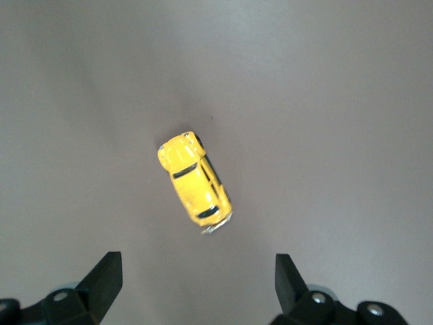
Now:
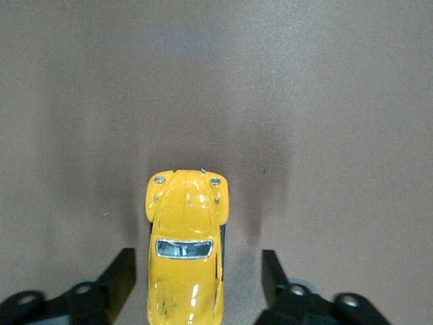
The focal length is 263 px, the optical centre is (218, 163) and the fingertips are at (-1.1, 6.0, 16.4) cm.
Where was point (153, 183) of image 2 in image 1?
[159, 151]
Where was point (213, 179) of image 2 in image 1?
[184, 134]
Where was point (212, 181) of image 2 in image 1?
[184, 135]
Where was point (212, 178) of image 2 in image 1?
[184, 134]
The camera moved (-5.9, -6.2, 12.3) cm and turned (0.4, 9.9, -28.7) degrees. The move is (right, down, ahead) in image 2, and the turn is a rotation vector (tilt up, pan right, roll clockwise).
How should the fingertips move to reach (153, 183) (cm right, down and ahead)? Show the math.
In image 1: (159, 151)
Lens distortion: small
Corrected for the turn = (159, 151) rotated by (-0.4, -9.9, 28.7) degrees = (124, 112)
Shift in y = 112 - 183 = -71 px
Pixels from centre = 112 - 163 = -51 px
Depth = (focal length * move down - pixels from centre * move ahead) / shift = (263 * (-6.2) - (-51) * 12.3) / (-71) = (-1630.6 - (-627.3)) / (-71) = -1003.3 / (-71) = 14.1 cm
Right of the camera = (x - centre x) * depth / focal length = (153 - 218) * 14.1 / 263 = -3.5 cm
Down from the camera = (y - centre y) * depth / focal length = (183 - 163) * 14.1 / 263 = 1.1 cm
Offset = (right, down, depth) - fingertips = (-3.5, 1.1, 14.1) - (-1.1, 6.0, 16.4) = (-2.4, -4.9, -2.3) cm
Would closing now pinch that exact spot? no
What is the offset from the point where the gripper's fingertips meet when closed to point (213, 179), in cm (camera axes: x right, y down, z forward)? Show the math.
In image 1: (184, 134)
Lens distortion: small
Corrected for the turn = (184, 134) rotated by (-0.4, -9.9, 28.7) degrees = (157, 110)
Shift in y = 110 - 179 = -69 px
Pixels from centre = 110 - 163 = -53 px
Depth = (focal length * move down - pixels from centre * move ahead) / shift = (263 * (-6.2) - (-53) * 12.3) / (-69) = (-1630.6 - (-651.9)) / (-69) = -978.7 / (-69) = 14.2 cm
Right of the camera = (x - centre x) * depth / focal length = (213 - 218) * 14.2 / 263 = -0.3 cm
Down from the camera = (y - centre y) * depth / focal length = (179 - 163) * 14.2 / 263 = 0.9 cm
Offset = (right, down, depth) - fingertips = (-0.3, 0.9, 14.2) - (-1.1, 6.0, 16.4) = (0.8, -5.1, -2.2) cm
Would closing now pinch that exact spot? no
